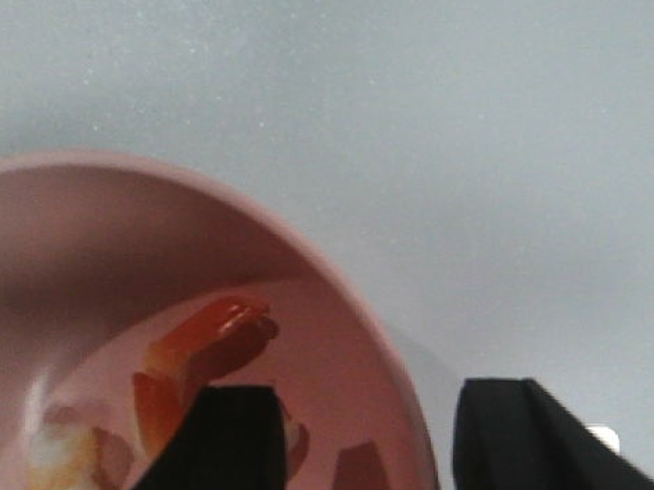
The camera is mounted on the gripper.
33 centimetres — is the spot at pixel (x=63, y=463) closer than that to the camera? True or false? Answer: True.
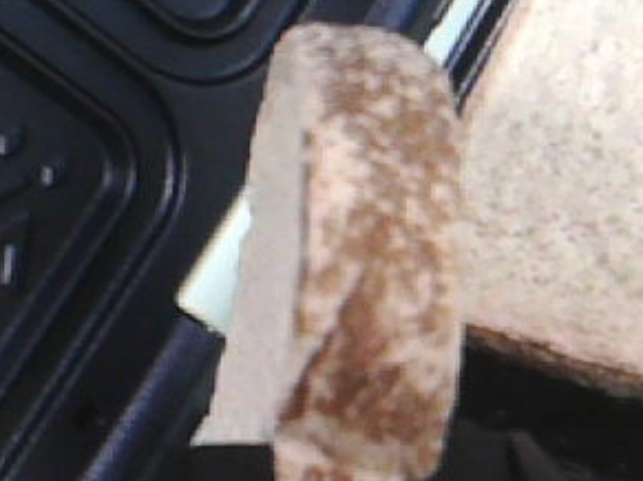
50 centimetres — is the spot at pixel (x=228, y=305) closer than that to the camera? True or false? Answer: True.
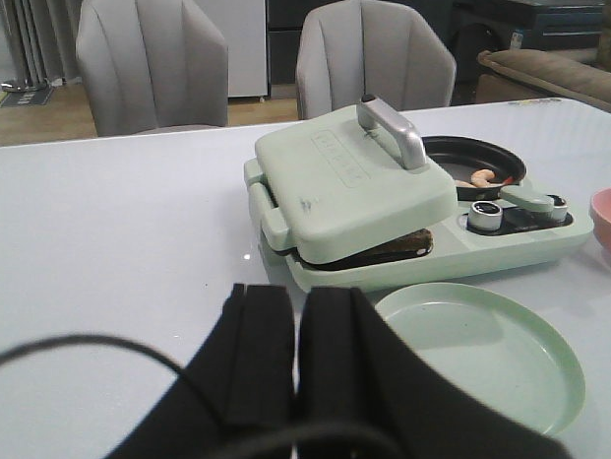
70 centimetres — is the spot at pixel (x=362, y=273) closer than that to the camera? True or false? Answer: True.
